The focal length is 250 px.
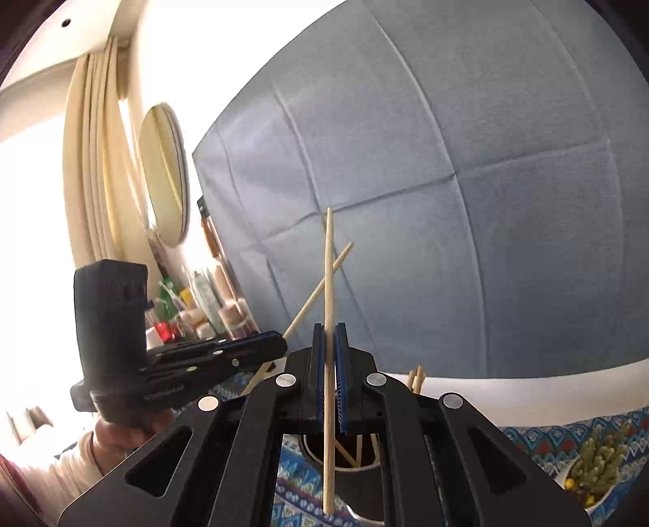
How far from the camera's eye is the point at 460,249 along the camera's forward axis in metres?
0.269

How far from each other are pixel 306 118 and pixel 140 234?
3.580ft

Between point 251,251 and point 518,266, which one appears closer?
point 518,266

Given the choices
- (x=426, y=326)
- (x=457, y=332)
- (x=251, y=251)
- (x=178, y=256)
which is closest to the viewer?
(x=457, y=332)

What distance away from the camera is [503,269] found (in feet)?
0.792

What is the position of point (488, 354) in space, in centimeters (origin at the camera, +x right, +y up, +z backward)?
(23.9, -12.3, -28.9)

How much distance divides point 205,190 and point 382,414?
0.673 metres

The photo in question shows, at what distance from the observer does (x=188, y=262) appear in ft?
2.810

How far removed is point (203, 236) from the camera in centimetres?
69.2

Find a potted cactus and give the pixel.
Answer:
(600, 462)

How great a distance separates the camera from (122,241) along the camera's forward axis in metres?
0.880

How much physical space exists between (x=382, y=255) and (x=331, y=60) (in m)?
0.297

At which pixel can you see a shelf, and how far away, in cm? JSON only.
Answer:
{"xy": [195, 300], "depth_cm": 83.4}

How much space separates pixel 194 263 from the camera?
81.6 centimetres

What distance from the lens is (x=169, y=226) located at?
841mm

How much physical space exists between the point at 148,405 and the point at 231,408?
7.9 centimetres

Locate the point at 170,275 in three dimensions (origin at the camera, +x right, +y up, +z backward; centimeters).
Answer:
(-76.4, -2.7, -107.9)

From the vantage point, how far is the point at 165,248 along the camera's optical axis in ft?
3.310

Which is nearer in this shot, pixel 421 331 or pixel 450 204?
pixel 450 204
